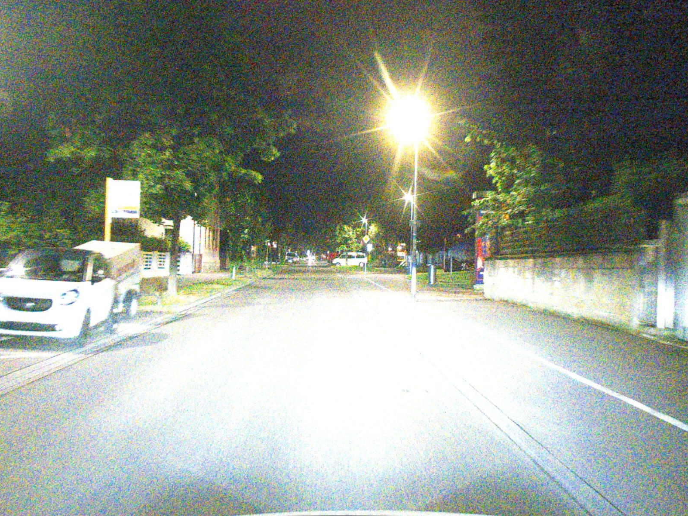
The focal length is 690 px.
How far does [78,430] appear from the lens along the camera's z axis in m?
6.19

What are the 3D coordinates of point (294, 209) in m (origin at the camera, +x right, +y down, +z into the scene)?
(-5.07, -4.73, 71.16)

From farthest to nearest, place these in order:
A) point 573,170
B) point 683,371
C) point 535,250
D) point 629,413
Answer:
point 535,250 > point 573,170 > point 683,371 > point 629,413

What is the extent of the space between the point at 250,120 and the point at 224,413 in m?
17.3

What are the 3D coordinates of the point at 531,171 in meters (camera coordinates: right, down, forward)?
(5.43, -2.38, 20.15)

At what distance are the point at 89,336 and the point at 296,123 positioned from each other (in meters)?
13.0

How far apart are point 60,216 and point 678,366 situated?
20.1m

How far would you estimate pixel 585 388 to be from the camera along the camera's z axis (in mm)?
8001

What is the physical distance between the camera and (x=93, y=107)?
2078cm

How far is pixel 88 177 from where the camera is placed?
24.6m

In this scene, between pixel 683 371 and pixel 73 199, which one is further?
pixel 73 199

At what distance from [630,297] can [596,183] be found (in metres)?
4.03

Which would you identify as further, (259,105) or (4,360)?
(259,105)

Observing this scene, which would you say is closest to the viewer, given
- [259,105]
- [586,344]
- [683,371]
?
[683,371]

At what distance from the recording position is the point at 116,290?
13058mm

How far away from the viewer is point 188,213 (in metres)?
22.5

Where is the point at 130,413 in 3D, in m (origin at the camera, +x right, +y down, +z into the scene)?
(-2.11, 1.46, 6.86)

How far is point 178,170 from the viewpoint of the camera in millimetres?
20257

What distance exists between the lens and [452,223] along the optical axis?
73854mm

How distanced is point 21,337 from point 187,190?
29.6 feet

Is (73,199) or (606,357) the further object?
(73,199)

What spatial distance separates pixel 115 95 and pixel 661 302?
609 inches

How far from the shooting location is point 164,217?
21529mm
